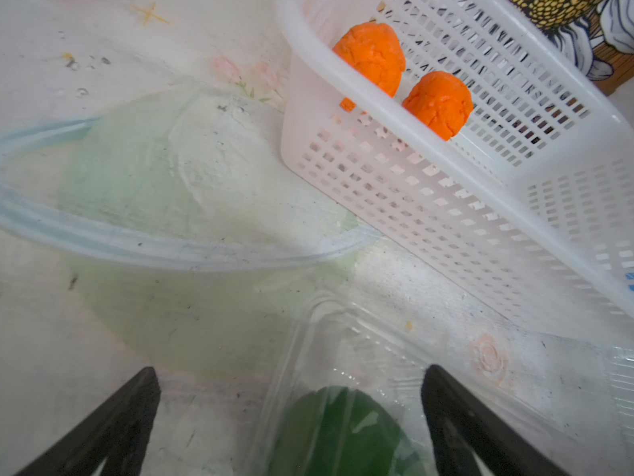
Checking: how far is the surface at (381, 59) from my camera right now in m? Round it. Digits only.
0.21
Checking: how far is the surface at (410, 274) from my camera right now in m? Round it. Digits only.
0.23
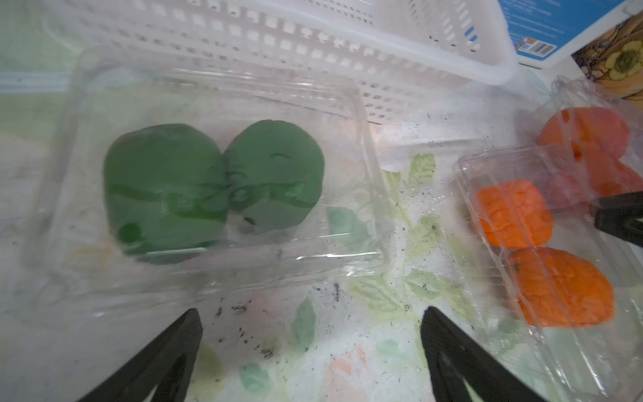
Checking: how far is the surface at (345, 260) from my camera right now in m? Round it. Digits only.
0.18
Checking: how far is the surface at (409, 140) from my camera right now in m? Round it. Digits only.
0.25
